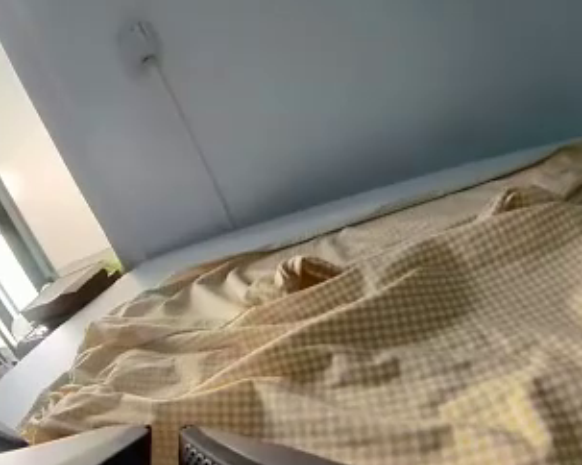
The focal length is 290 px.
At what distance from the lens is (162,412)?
0.15 meters

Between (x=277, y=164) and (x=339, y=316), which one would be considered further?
(x=277, y=164)

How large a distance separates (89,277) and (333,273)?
680 mm

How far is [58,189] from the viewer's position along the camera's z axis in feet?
3.48

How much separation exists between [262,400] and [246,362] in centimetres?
3.6

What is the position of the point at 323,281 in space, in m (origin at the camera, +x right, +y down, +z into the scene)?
(0.029, 0.041, 0.262)

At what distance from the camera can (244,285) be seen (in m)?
0.33

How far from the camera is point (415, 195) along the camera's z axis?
458 mm

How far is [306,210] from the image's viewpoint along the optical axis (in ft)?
2.03

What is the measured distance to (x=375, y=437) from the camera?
13.1cm

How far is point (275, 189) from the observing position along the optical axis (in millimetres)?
682

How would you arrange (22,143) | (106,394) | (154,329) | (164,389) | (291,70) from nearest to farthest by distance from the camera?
(106,394) < (164,389) < (154,329) < (291,70) < (22,143)

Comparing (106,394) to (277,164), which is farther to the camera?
(277,164)

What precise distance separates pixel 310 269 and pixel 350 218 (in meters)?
0.22

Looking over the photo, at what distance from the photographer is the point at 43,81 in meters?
0.59

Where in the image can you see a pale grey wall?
[360, 0]

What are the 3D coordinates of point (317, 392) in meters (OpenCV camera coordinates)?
(0.022, 0.095, 0.168)

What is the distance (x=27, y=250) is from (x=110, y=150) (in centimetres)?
112.8
